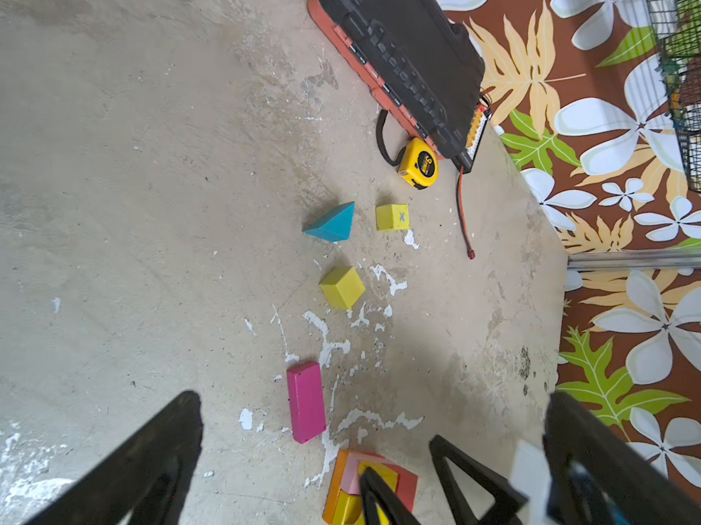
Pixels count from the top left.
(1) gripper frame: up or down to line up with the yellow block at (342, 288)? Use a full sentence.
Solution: In the end effector's frame, pointing straight at the yellow block at (342, 288) requires the gripper to move down.
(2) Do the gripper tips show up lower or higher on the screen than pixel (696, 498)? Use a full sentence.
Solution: The gripper tips are higher in the camera image.
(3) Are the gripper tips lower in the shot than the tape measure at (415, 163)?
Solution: Yes.
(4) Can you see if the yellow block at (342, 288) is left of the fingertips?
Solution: Yes.
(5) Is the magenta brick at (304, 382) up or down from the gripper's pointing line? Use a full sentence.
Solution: For pointing at the magenta brick at (304, 382), the required vertical shift in the gripper's own frame is down.
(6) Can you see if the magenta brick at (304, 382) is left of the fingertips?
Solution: Yes.
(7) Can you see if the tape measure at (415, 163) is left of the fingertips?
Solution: No.
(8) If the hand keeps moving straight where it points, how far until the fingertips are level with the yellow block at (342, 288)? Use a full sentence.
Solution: The remaining forward travel before the fingers are even with the yellow block at (342, 288) is 22 cm.
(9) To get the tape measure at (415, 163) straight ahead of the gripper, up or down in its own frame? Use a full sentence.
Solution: In the gripper's frame, pointing straight at the tape measure at (415, 163) requires the gripper to move down.
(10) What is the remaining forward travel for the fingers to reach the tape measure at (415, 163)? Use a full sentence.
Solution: In the gripper's forward direction, the gap from the tips to the tape measure at (415, 163) measures 38 cm.
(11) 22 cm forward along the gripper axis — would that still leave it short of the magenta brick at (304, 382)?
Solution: No.
